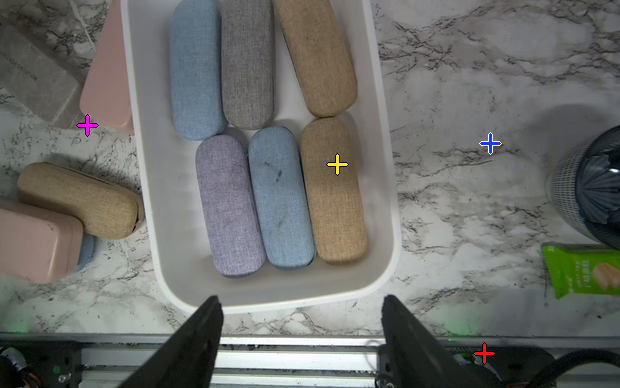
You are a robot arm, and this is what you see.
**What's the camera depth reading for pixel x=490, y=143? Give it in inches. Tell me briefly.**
The range from the camera to pixel x=490, y=143 is 10.7 inches.

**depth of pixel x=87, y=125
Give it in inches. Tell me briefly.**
The camera is separated from pixel x=87, y=125 by 12.3 inches.

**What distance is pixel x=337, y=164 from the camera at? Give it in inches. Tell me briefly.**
Pixel x=337, y=164 appears at a camera distance of 9.7 inches.

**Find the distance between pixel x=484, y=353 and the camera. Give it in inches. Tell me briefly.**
In this image, the depth of pixel x=484, y=353 is roughly 10.5 inches.

